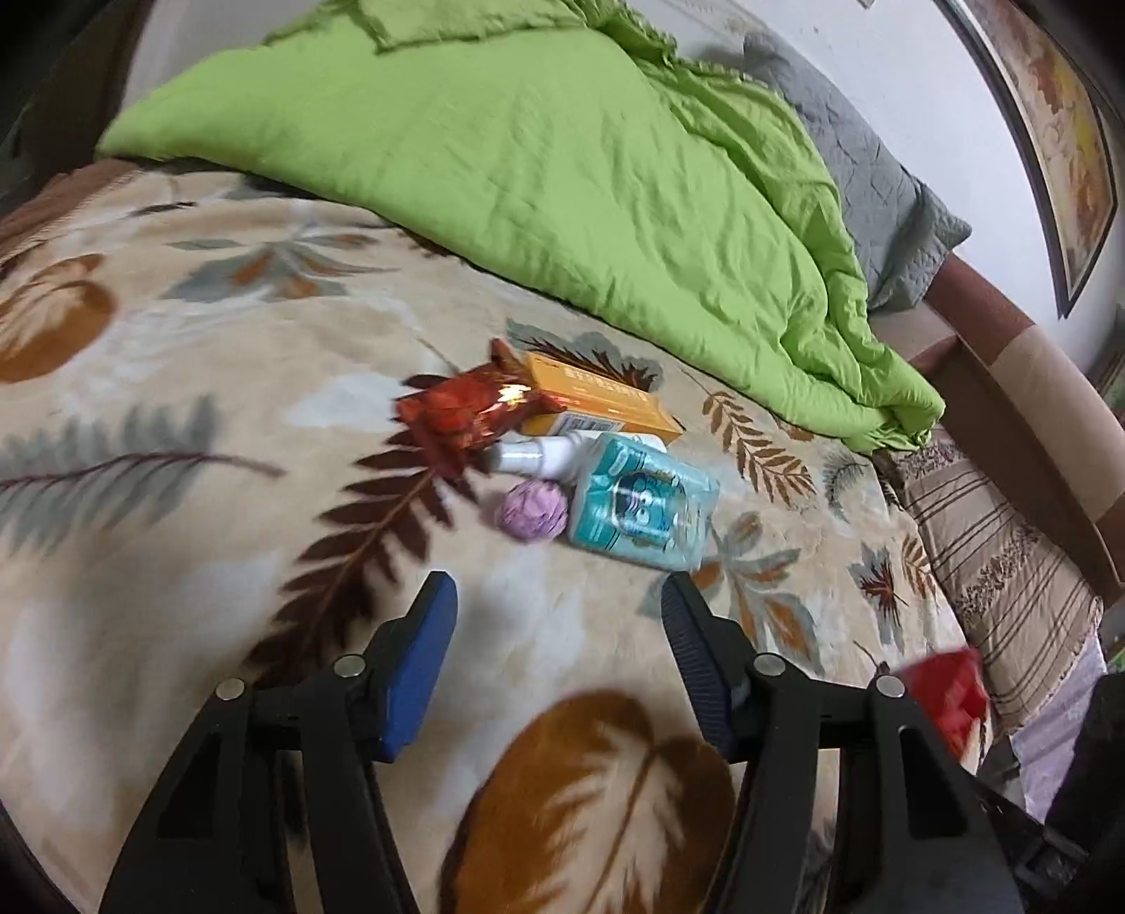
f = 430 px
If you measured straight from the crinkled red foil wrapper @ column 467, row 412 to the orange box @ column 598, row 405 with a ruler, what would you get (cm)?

Roughly 8.4 centimetres.

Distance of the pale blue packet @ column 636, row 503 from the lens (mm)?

Its depth is about 207 millimetres.

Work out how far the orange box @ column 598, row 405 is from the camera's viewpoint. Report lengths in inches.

I'd say 9.6 inches.

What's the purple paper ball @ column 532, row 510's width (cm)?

Around 3.2 centimetres across.

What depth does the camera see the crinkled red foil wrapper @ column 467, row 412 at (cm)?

About 18.9 centimetres.

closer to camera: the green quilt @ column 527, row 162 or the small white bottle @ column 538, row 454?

the small white bottle

